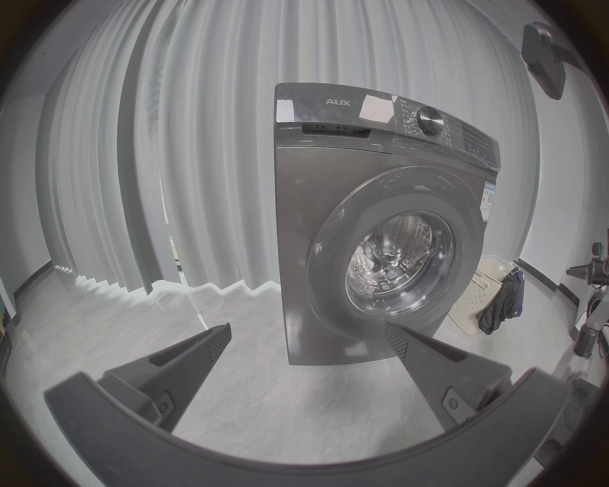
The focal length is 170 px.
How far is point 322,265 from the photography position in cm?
32.7

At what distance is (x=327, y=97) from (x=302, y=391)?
2.676ft

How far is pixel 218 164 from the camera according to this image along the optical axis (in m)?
0.736

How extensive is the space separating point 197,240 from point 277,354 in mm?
750

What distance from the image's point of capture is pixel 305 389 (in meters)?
0.468

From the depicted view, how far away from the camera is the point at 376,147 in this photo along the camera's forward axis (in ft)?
0.845

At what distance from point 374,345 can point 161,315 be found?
1071 millimetres

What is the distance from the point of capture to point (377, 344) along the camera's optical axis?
0.490 m

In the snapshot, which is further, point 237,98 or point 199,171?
point 199,171

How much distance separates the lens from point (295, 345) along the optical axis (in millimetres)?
480

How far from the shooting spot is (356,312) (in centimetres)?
40.6

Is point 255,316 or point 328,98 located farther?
point 255,316

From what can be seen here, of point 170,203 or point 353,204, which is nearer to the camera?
point 353,204

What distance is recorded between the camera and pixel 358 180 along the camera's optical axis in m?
0.286

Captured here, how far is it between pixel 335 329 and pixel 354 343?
14.7 cm

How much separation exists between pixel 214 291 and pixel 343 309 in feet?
2.864

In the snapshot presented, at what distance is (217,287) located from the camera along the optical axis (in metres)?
0.969

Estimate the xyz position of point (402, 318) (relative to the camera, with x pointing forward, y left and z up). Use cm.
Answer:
(40.8, -28.5, -21.9)

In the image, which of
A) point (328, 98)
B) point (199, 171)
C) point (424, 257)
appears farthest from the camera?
point (199, 171)

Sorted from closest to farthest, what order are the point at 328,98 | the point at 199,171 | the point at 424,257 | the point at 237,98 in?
the point at 328,98
the point at 424,257
the point at 237,98
the point at 199,171

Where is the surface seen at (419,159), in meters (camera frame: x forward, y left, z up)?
(0.263, -0.229, 0.166)

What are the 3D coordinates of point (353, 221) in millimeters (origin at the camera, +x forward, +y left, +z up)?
(294, -90, 39)

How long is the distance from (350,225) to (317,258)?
0.290 ft
